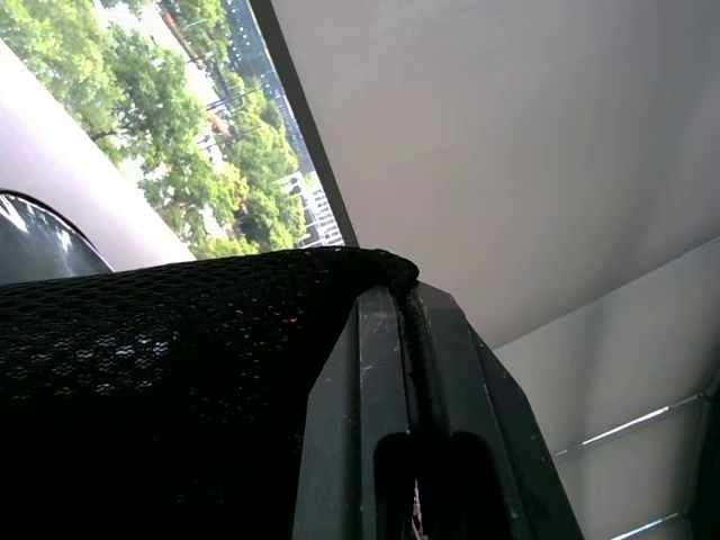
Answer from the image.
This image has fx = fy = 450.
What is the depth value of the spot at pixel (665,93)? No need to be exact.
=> 806 mm
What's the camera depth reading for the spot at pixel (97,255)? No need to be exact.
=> 408 mm
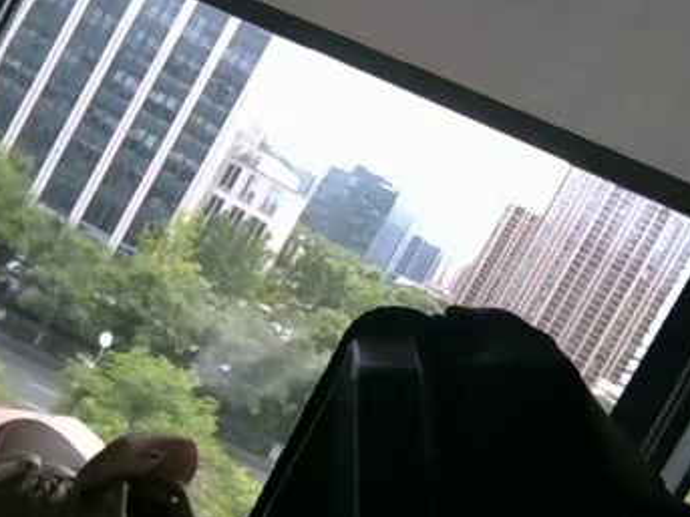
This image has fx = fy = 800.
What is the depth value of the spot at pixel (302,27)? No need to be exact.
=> 805 mm
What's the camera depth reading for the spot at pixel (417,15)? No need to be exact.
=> 764 mm
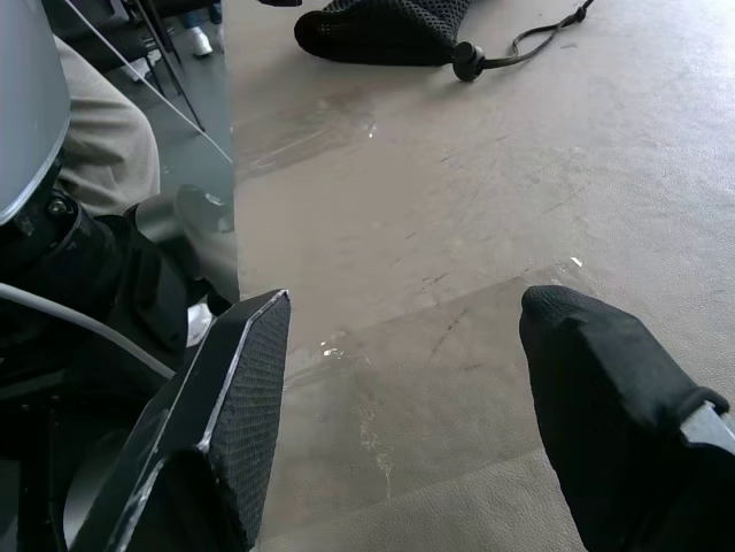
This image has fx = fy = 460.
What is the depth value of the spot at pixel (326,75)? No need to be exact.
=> 266 mm
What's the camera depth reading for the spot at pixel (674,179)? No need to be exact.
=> 148 mm
